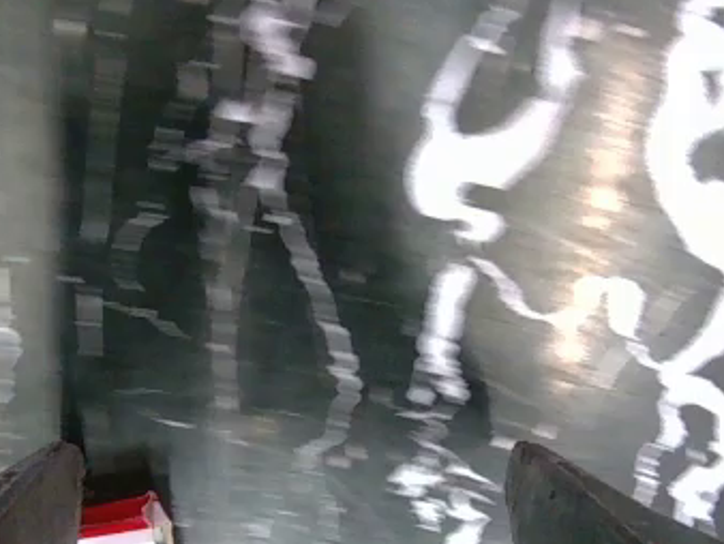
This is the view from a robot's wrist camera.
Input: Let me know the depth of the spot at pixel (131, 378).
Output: Seen from the camera, the spot at pixel (131, 378) lies at a depth of 14.3 centimetres.
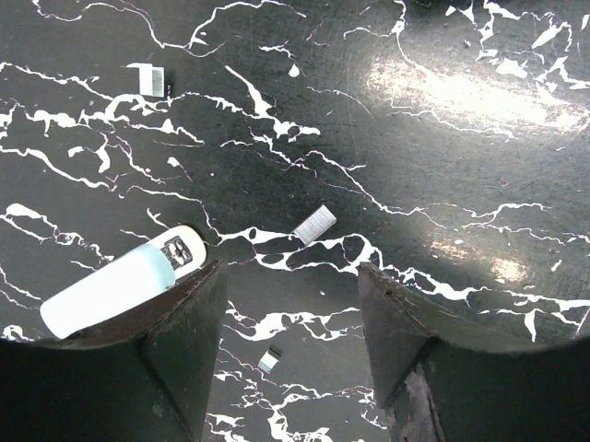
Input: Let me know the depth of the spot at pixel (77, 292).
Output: Seen from the camera, the spot at pixel (77, 292) lies at a depth of 20.0 centimetres.
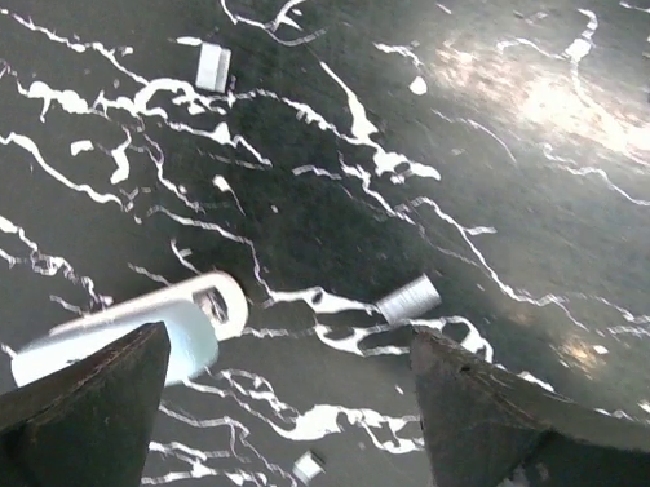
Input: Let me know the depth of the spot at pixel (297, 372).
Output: Seen from the camera, the spot at pixel (297, 372) lies at a depth of 23.5 centimetres.
